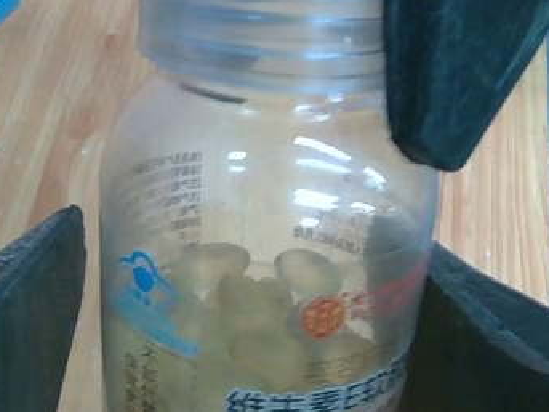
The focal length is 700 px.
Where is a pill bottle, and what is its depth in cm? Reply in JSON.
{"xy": [266, 201], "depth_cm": 8.7}
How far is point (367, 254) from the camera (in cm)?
9.0
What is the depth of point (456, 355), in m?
0.095
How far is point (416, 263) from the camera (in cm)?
9.7
